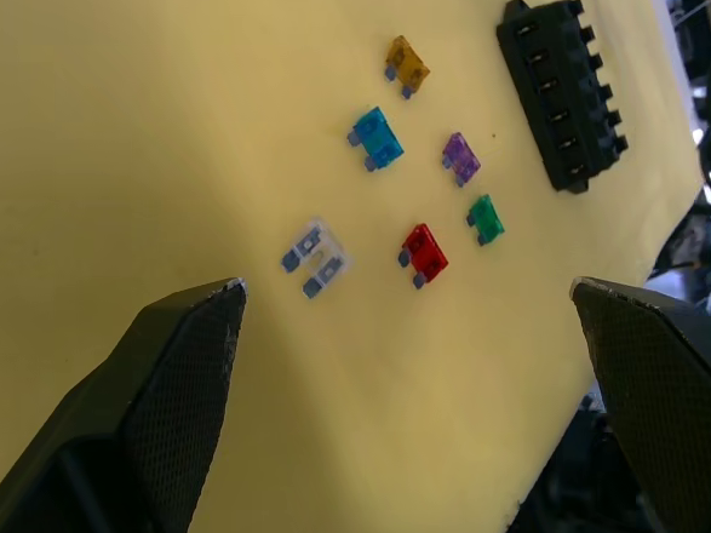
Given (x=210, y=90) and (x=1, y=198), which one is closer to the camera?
(x=1, y=198)

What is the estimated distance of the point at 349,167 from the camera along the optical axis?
15.8 cm

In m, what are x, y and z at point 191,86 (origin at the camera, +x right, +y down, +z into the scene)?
(-0.044, -0.048, 0.126)

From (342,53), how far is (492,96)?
0.102m

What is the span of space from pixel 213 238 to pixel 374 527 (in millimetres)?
97

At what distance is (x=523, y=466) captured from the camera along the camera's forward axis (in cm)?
19.9

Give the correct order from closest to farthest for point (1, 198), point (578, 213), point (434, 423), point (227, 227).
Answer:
point (1, 198)
point (227, 227)
point (434, 423)
point (578, 213)

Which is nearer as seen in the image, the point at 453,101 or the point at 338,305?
the point at 338,305

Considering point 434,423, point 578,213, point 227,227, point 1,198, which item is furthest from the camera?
point 578,213

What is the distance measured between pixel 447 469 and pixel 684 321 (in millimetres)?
117

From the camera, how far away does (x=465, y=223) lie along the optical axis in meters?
0.198

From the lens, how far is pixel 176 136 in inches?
4.78

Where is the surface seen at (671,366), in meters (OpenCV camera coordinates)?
(0.047, 0.015, 0.069)

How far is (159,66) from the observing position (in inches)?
4.77

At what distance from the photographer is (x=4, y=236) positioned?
9.4 centimetres

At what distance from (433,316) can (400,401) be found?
0.112 ft

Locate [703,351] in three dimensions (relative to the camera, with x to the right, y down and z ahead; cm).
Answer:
(4.8, 1.2, 6.4)

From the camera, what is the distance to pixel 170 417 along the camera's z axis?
66mm

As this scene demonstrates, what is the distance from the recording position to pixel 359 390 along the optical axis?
14.6 cm

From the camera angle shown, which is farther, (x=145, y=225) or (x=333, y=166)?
(x=333, y=166)

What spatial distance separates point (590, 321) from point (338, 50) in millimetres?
121

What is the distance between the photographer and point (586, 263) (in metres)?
0.280
